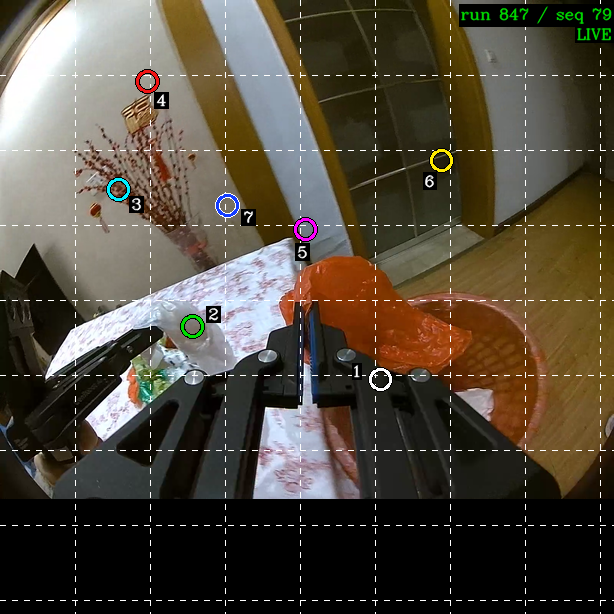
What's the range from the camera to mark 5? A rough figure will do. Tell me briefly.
Approximately 102 cm.
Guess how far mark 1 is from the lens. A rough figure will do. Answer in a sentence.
It's roughly 6 cm from the lens.
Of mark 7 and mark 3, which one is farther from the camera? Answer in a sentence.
It's mark 7.
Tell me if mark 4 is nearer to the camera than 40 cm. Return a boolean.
false
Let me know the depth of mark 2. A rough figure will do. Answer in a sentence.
It's about 17 cm away.
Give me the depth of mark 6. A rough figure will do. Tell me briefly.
About 126 cm.
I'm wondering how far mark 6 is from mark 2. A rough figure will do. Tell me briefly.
Close to 158 cm.
